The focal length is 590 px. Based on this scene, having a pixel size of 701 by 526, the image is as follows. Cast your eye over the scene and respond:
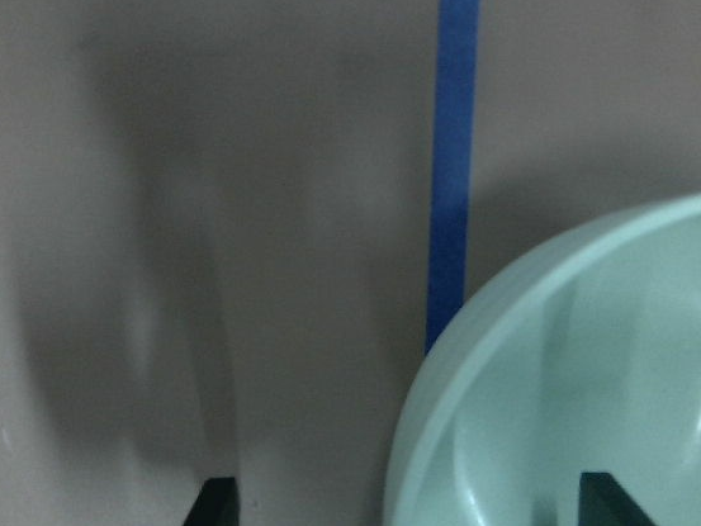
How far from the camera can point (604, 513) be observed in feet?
0.412

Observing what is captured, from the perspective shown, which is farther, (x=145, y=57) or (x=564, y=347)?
(x=564, y=347)

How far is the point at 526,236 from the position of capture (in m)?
0.155

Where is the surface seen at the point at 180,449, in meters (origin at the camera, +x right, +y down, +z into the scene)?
(-0.043, 0.047, 0.149)

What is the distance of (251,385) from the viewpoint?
0.489ft

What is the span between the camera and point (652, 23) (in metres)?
0.150

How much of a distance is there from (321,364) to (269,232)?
0.120 ft

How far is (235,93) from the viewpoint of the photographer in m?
0.136

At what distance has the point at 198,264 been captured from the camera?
14.1 cm

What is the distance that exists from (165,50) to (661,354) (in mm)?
147

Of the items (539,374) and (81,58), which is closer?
(81,58)

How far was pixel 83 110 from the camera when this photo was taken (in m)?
0.131

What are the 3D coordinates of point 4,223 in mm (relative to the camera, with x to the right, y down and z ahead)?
(-77, -9, 133)

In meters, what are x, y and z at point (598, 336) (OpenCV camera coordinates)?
(0.066, 0.020, 0.156)

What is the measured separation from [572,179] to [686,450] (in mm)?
83

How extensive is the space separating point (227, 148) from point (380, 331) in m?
0.059

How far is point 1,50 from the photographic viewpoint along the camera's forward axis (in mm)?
126

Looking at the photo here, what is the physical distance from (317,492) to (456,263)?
7.2 centimetres

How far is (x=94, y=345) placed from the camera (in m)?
0.141

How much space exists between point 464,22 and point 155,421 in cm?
12.3
